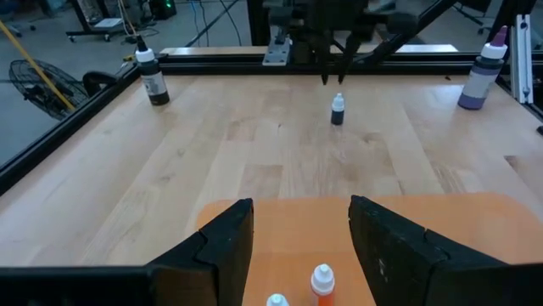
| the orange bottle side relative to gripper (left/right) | right |
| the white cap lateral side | right |
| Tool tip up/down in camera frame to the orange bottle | down |
